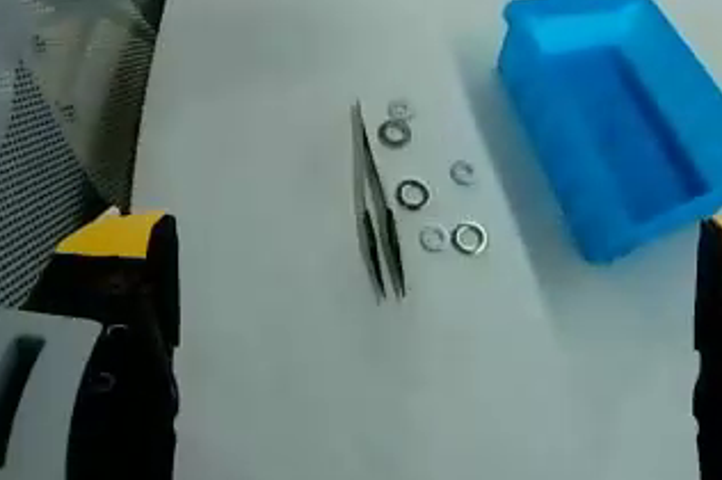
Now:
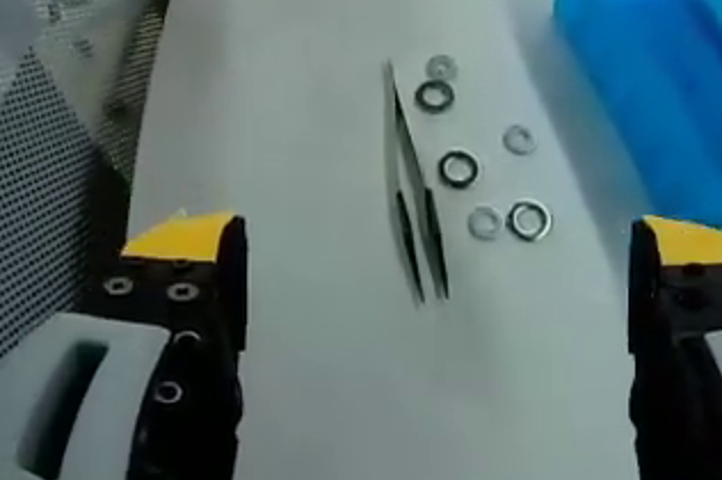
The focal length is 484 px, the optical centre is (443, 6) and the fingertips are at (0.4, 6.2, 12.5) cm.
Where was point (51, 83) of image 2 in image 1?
[51, 106]
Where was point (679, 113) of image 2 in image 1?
[596, 160]
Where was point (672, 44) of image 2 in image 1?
[598, 98]
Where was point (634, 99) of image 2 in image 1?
[560, 144]
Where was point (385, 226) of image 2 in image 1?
[353, 239]
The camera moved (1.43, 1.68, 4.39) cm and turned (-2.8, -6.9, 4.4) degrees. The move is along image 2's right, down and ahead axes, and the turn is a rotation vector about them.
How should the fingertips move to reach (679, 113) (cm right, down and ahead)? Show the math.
In image 1: (596, 160)
Lens distortion: too large to triangulate
Depth ~ 16.8 cm
Right of the camera ~ 9.2 cm
Down from the camera ~ 4.1 cm
From the fingertips = (right, down, depth) - fingertips = (9.2, 4.1, 16.8) - (0.4, 6.2, 12.5) = (8.8, -2.1, 4.3) cm
If I closed now, would that point be between the fingertips? no
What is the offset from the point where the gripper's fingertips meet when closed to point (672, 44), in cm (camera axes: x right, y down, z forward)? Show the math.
In image 1: (598, 98)
Lens distortion: too large to triangulate
Depth ~ 25.8 cm
Right of the camera ~ 13.4 cm
Down from the camera ~ 2.2 cm
From the fingertips = (right, down, depth) - fingertips = (13.4, 2.2, 25.8) - (0.4, 6.2, 12.5) = (13.0, -4.0, 13.3) cm
If I closed now, would that point be between the fingertips? no
